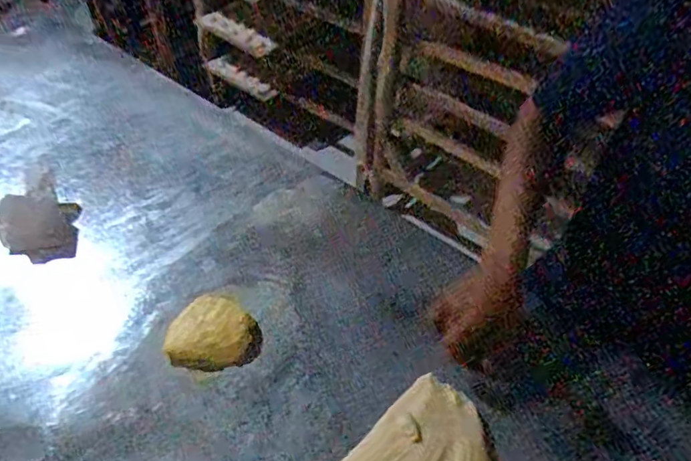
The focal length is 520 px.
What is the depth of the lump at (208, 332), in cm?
62.6
